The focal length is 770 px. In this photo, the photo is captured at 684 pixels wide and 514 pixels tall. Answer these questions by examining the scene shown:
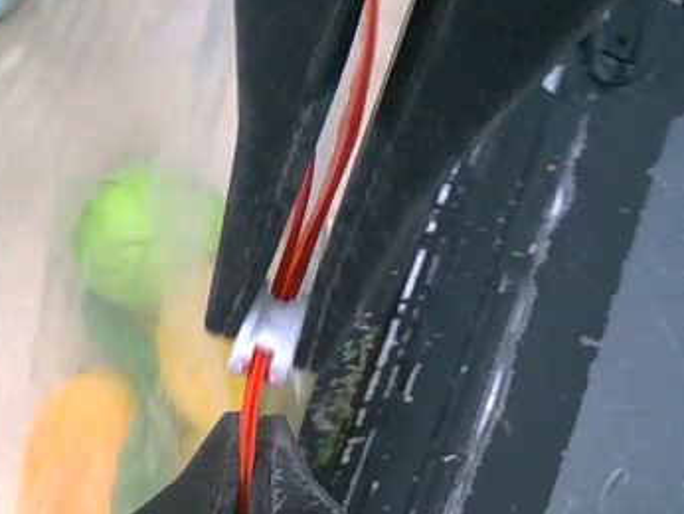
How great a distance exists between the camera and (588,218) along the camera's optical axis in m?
0.430

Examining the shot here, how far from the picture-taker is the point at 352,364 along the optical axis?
1.283ft

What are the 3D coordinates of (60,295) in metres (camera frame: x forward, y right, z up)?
(0.357, -0.134, -0.018)

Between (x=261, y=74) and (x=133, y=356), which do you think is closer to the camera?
(x=261, y=74)

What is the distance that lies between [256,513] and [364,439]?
11.68 inches

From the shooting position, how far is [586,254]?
426 mm

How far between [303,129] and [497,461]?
0.336 meters

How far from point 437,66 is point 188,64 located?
335mm

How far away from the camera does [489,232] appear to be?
0.417 metres

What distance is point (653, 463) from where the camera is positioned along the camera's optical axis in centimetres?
41.4

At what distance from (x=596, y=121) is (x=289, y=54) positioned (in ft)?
1.286

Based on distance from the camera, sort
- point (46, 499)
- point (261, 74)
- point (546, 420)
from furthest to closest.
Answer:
1. point (546, 420)
2. point (46, 499)
3. point (261, 74)

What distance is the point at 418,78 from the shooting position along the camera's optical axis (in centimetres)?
8.1

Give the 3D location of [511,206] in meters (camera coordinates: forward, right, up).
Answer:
(0.423, 0.090, 0.027)

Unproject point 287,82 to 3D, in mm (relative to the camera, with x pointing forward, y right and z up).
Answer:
(85, -6, 19)

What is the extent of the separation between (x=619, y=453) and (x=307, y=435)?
0.551 feet

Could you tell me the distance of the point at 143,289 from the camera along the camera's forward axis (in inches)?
14.43

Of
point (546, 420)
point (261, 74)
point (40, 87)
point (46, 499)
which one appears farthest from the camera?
point (546, 420)

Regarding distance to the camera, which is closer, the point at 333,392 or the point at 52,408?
the point at 52,408

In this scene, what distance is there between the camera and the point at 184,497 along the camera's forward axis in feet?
0.319

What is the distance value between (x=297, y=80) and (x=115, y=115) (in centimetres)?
31.8

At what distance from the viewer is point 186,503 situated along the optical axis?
0.313 feet

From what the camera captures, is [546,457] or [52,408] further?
[546,457]
